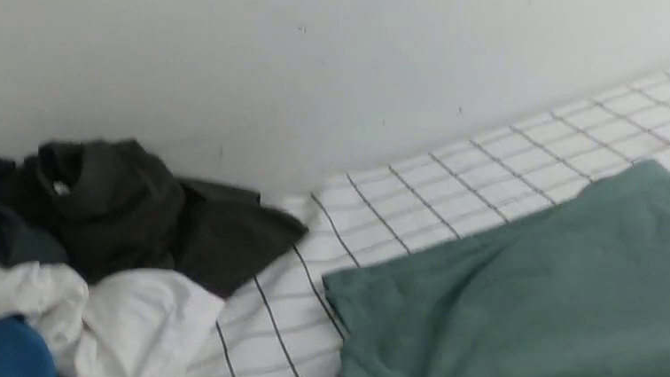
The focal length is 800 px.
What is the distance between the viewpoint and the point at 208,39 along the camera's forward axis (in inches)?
28.43

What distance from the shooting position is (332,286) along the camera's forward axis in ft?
2.188

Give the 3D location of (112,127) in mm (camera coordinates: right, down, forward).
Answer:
(-206, -57, 729)

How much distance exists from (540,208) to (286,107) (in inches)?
9.98

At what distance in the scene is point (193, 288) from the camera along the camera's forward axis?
2.177 ft

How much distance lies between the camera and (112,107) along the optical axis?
72.0 centimetres

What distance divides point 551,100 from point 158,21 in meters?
0.443

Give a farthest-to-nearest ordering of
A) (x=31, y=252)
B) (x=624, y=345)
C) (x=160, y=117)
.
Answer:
(x=160, y=117) → (x=31, y=252) → (x=624, y=345)

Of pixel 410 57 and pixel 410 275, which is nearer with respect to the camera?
pixel 410 275

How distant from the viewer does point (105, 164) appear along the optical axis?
2.152 feet

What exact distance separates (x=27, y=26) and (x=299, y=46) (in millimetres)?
245

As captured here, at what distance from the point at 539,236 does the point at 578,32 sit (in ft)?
1.104

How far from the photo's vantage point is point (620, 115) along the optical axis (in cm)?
85.4

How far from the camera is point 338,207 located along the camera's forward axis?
782 millimetres

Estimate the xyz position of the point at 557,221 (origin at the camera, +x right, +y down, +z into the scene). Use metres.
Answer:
(0.169, 0.026, 0.629)

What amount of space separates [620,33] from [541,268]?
1.335 feet

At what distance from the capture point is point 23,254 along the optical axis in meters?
0.630

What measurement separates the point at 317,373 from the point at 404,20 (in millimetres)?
364

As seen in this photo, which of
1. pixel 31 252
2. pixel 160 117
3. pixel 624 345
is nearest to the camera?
pixel 624 345

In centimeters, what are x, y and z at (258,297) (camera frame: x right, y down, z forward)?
(-6.6, 9.4, 68.6)

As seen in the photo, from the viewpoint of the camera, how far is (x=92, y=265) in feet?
2.166

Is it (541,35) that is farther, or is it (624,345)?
(541,35)

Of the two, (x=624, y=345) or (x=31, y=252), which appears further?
(x=31, y=252)
